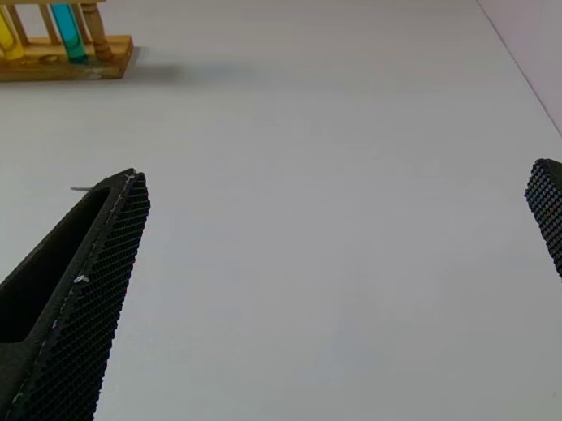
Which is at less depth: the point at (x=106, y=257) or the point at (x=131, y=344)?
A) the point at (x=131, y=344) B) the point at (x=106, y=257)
B) the point at (x=106, y=257)
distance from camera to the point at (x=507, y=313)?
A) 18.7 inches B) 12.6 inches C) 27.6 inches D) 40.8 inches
B) 12.6 inches
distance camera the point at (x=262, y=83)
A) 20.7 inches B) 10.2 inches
A) 20.7 inches
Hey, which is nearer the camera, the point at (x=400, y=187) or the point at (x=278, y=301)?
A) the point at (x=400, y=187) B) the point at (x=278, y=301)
B) the point at (x=278, y=301)
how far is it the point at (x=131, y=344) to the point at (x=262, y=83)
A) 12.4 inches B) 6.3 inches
A) 12.4 inches
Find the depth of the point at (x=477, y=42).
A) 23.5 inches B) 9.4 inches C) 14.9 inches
A) 23.5 inches
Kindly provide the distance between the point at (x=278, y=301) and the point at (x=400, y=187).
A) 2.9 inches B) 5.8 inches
B) 5.8 inches
